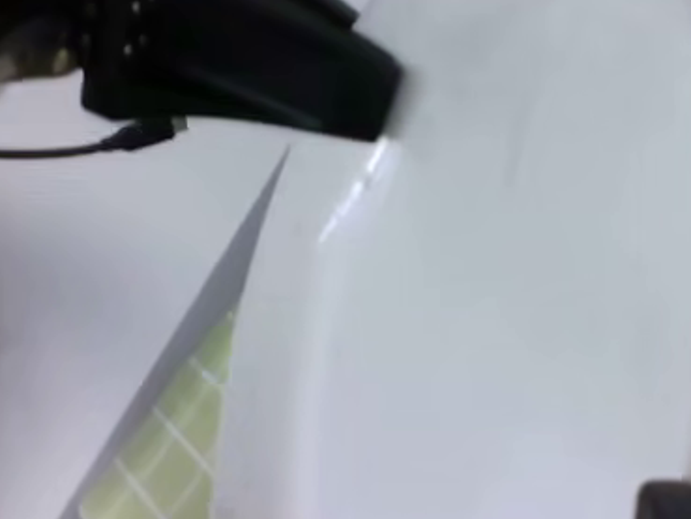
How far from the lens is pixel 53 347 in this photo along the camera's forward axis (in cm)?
88.7

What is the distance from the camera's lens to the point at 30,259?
0.990 metres

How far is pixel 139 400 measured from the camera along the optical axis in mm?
780

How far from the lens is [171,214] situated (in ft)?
2.860

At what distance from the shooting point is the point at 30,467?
821 millimetres

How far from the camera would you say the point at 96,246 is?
0.924 m

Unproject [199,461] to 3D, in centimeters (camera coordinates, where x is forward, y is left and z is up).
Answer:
(69.8, 8.9, -12.4)

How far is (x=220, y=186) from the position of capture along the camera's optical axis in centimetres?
84.6

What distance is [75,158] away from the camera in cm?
103.6

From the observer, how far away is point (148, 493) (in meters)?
0.717

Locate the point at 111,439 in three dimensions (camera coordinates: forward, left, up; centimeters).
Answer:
(77.6, 15.9, -12.2)

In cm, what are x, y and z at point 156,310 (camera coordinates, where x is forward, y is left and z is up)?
(81.6, 13.5, -3.6)

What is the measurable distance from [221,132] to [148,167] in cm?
8.4
